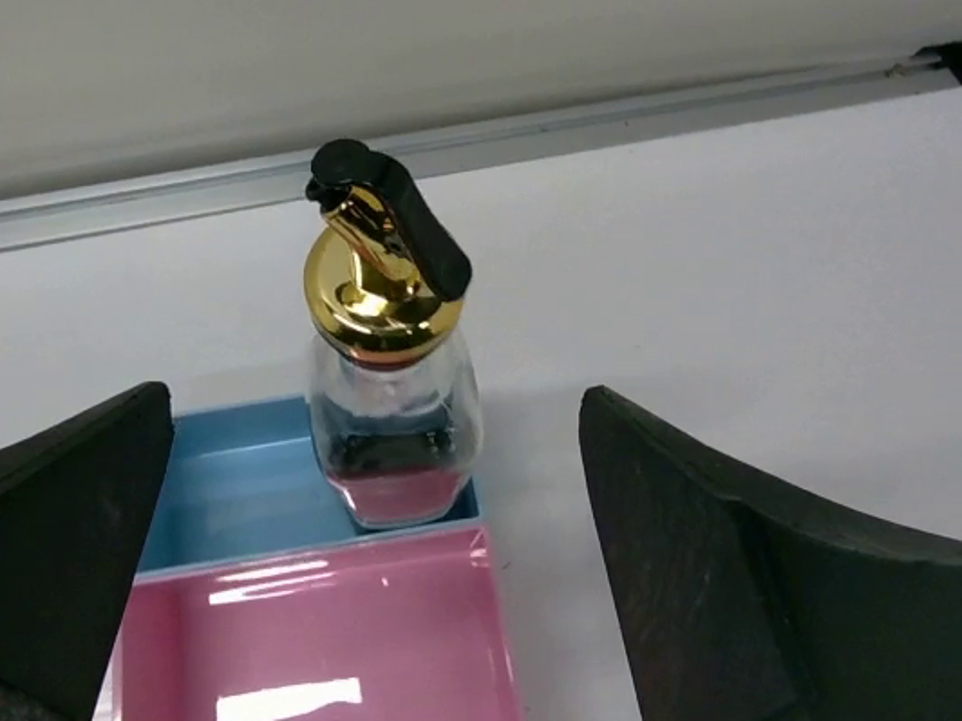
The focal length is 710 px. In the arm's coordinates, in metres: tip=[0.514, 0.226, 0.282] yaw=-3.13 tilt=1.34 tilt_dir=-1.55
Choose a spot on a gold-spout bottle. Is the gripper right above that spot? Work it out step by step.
Gold-spout bottle: at (393, 398)
Going straight down, the gripper lands at: (396, 497)
Gap right in the image ~ 0.002 m
Gap up in the image ~ 0.016 m
Image right, in the arm's axes = (cos(yaw), sin(yaw)) = (cos(-3.13), sin(-3.13)) = (-1.000, -0.012)
Image up, in the arm's axes = (-sin(yaw), cos(yaw)) = (0.012, -1.000)
Move = gap right * image right + gap up * image up = 0.002 * (-1.000, -0.012) + 0.016 * (0.012, -1.000) = (-0.002, -0.016) m
Target = tip + move = (0.514, 0.226) + (-0.002, -0.016) = (0.512, 0.210) m
Length of the move = sqrt((-0.002)**2 + (-0.016)**2) = 0.016 m
Lined up (within 0.02 m)? 0.016 < 0.02, so yes
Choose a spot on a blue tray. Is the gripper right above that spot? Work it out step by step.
Blue tray: at (245, 496)
Going straight down, the gripper lands at: (396, 497)
Gap right in the image ~ -0.094 m
Gap up in the image ~ 0.036 m
Image right, in the arm's axes = (cos(yaw), sin(yaw)) = (cos(-3.13), sin(-3.13)) = (-1.000, -0.012)
Image up, in the arm's axes = (-sin(yaw), cos(yaw)) = (0.012, -1.000)
Move = gap right * image right + gap up * image up = -0.094 * (-1.000, -0.012) + 0.036 * (0.012, -1.000) = (0.094, -0.035) m
Target = tip + move = (0.514, 0.226) + (0.094, -0.035) = (0.608, 0.191) m
Length of the move = sqrt(0.094**2 + (-0.035)**2) = 0.100 m
Lined up (within 0.02 m)? 0.100 >= 0.02, so no
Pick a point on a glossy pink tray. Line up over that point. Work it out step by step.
Glossy pink tray: at (353, 646)
Going straight down, the gripper lands at: (396, 497)
Gap right in the image ~ -0.030 m
Gap up in the image ~ -0.040 m
Image right, in the arm's axes = (cos(yaw), sin(yaw)) = (cos(-3.13), sin(-3.13)) = (-1.000, -0.012)
Image up, in the arm's axes = (-sin(yaw), cos(yaw)) = (0.012, -1.000)
Move = gap right * image right + gap up * image up = -0.030 * (-1.000, -0.012) + (-0.040) * (0.012, -1.000) = (0.030, 0.040) m
Target = tip + move = (0.514, 0.226) + (0.030, 0.040) = (0.544, 0.266) m
Length of the move = sqrt(0.030**2 + 0.040**2) = 0.050 m
Lined up before the move (within 0.02 m)? 0.050 >= 0.02, so no
